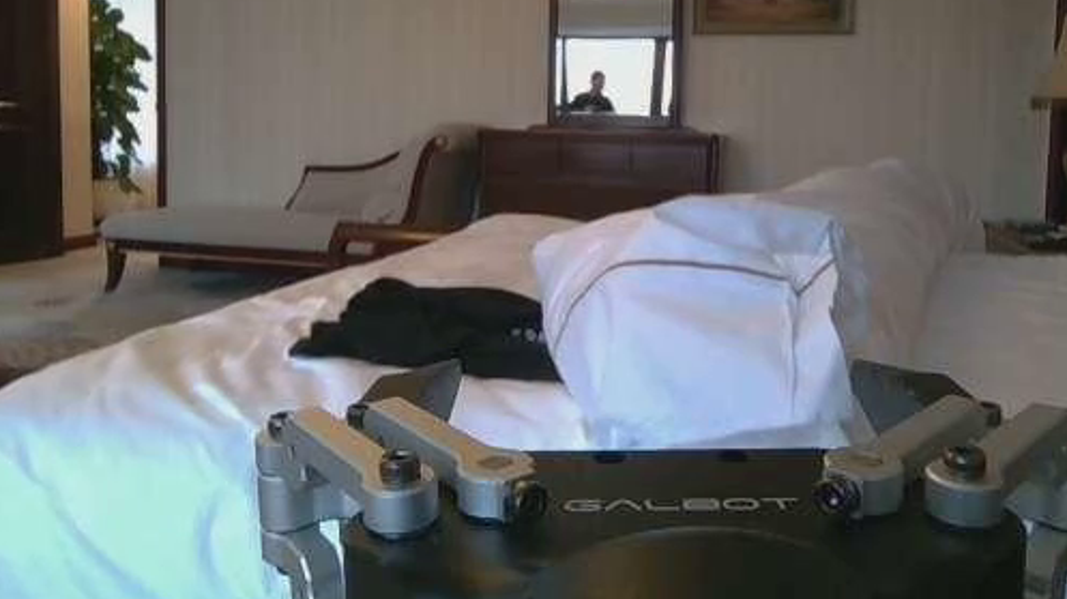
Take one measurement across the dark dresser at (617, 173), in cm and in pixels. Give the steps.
Actual size ≈ 114.1 cm
Edges: (479, 171), (719, 175)
Size in pixels = √((719 − 479)² + (175 − 171)²) = 240 px
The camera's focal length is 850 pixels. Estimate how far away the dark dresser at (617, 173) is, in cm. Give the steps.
Distance from the camera = focal length × actual size ÷ size in pixels = 850 × 114.1 ÷ 240 = 404.1 cm
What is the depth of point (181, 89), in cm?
482.6
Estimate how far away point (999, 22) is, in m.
4.004
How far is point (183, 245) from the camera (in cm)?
409.0
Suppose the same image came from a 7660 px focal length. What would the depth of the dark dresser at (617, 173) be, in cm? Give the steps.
Distance from the camera = focal length × actual size ÷ size in pixels = 7660 × 114.1 ÷ 240 = 3641.7 cm
